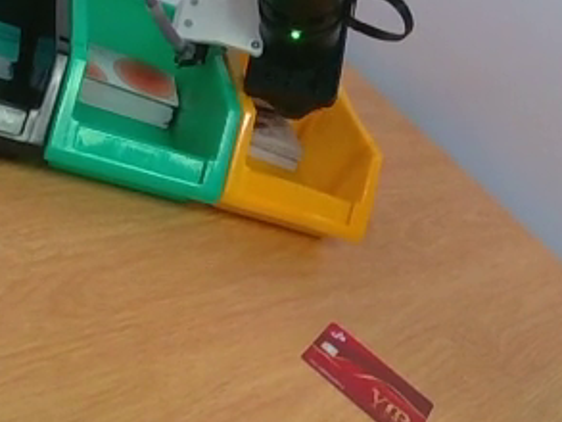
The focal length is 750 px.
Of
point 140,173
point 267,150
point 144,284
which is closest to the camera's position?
point 144,284

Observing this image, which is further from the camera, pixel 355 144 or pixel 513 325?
pixel 513 325

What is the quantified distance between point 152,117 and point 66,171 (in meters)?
0.110

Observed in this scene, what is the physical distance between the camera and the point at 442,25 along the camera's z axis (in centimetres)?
88.6

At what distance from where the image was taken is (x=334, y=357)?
19.31 inches

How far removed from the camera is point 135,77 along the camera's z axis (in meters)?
0.585

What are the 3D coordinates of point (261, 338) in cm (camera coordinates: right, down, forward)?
(-1.2, 7.8, 47.0)

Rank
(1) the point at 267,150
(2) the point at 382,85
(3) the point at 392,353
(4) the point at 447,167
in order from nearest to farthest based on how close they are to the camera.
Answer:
(3) the point at 392,353 < (1) the point at 267,150 < (4) the point at 447,167 < (2) the point at 382,85

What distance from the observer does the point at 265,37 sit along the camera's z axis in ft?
1.597

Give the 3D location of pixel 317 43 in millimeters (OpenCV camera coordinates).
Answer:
(23, -109, 482)

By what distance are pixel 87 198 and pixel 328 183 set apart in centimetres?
19.9

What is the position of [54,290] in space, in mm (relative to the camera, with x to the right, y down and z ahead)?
(-125, 44, 415)

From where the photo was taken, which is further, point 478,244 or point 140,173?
point 478,244

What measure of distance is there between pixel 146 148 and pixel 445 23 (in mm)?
517

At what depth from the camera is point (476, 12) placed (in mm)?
857

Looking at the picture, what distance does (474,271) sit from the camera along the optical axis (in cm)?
67.7

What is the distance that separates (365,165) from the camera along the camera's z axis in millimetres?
572

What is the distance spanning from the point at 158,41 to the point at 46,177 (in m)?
0.178

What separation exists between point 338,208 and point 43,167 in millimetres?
211

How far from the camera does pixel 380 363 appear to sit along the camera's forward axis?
0.508 metres

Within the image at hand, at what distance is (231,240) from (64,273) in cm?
13.6

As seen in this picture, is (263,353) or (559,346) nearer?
(263,353)

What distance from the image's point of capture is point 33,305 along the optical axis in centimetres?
40.0
